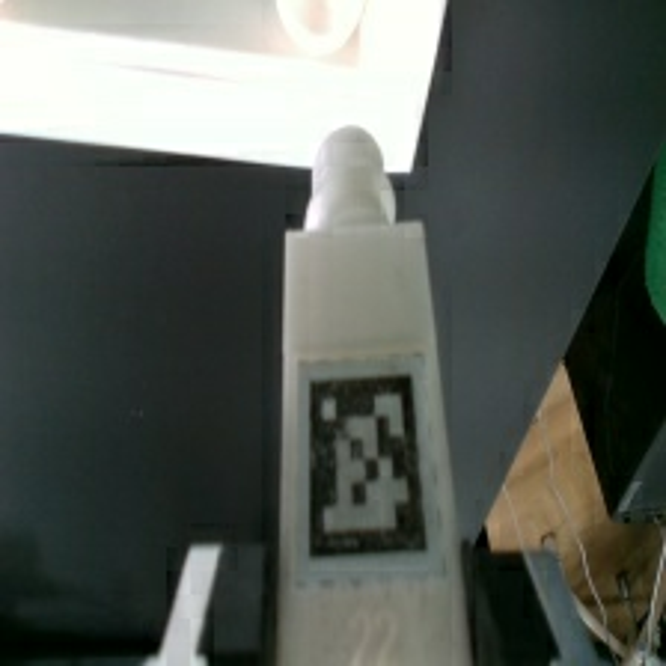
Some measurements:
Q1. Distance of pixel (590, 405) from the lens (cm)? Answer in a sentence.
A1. The camera is 110.3 cm from pixel (590, 405).

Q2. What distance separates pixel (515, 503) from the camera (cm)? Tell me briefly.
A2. Around 178.1 cm.

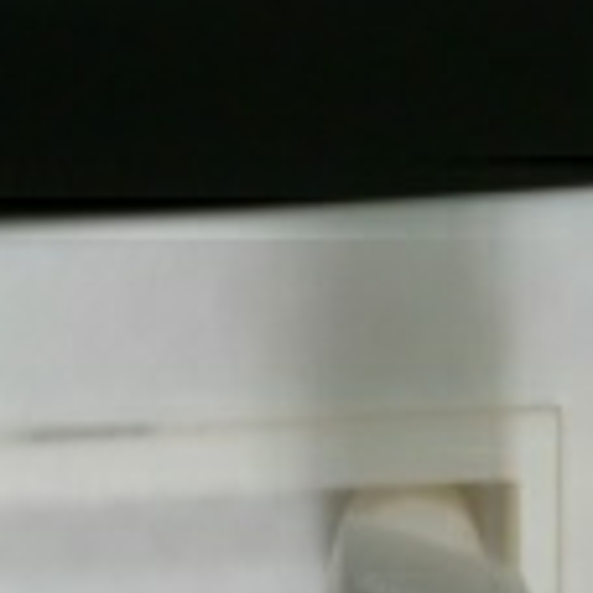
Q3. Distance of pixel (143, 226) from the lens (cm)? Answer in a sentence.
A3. The camera is 14.0 cm from pixel (143, 226).

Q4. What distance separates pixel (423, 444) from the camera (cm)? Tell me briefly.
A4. Around 13.6 cm.

